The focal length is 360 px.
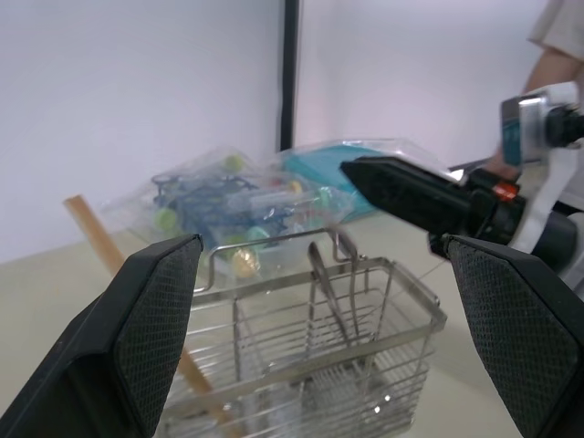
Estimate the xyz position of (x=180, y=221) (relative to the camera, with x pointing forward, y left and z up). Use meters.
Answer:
(0.573, 0.177, -0.001)

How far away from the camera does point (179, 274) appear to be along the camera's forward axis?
0.275 feet

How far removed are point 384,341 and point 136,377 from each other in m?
0.198

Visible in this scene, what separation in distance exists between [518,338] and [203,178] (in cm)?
61.5

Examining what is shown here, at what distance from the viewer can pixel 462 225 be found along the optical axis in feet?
0.714

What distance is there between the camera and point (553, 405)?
0.061 meters

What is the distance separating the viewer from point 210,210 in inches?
21.57

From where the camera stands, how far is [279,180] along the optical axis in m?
0.651

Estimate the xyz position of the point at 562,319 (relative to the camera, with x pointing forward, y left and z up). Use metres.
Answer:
(0.060, -0.045, -0.017)

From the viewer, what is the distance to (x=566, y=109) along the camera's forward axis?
190 mm

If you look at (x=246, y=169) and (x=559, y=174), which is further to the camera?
(x=246, y=169)

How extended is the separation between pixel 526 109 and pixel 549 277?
0.550ft

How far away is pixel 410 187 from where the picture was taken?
0.221 m

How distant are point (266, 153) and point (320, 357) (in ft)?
2.177

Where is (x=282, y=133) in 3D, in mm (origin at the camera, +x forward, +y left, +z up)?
(842, 22, 202)

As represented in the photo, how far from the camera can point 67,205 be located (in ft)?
0.794

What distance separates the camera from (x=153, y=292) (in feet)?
0.228

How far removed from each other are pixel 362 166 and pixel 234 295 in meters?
0.140

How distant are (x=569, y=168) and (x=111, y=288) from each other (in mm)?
228

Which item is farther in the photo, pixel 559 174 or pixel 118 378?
pixel 559 174

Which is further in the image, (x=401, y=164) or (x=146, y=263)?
(x=401, y=164)

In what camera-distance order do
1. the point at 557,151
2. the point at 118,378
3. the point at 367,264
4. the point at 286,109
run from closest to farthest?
the point at 118,378 < the point at 557,151 < the point at 367,264 < the point at 286,109

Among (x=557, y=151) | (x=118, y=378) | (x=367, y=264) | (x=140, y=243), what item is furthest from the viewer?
(x=140, y=243)
